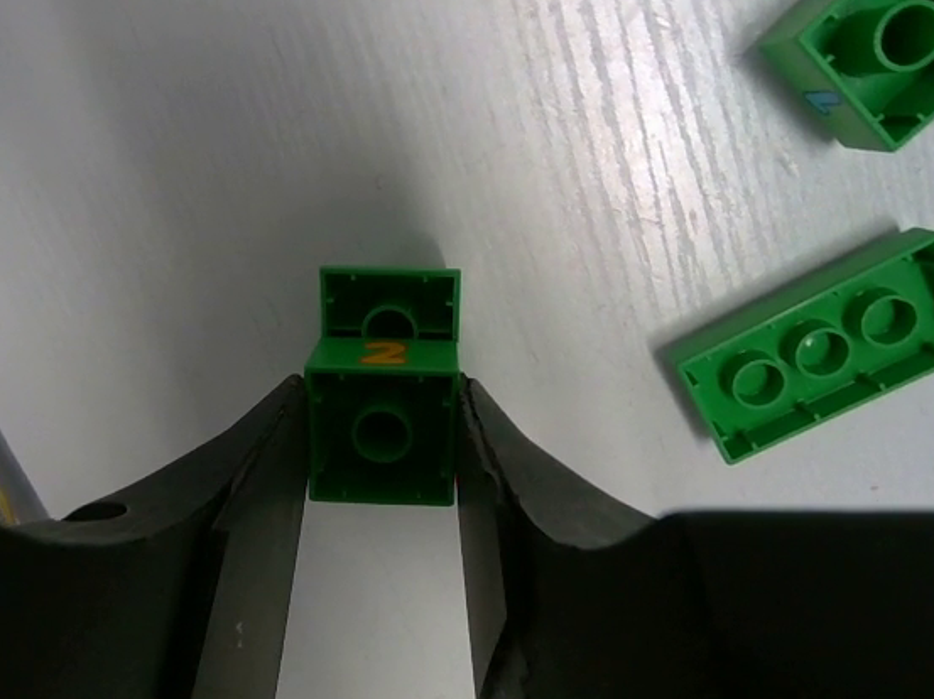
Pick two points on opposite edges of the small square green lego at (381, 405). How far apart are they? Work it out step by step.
Physical size ≈ 3.5 cm
Edges: (379, 501), (384, 339)
Size in the image = √((384 − 379)² + (501 − 339)²) = 162 px
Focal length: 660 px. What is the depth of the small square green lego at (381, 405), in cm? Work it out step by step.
Distance = focal length × physical size ÷ size in the image = 660 × 3.5 ÷ 162 = 14.3 cm
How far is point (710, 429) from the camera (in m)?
0.163
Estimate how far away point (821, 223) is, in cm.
15.8
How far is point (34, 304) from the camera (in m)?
0.182
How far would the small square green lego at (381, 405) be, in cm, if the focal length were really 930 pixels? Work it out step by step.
Distance = focal length × physical size ÷ size in the image = 930 × 3.5 ÷ 162 = 20.1 cm
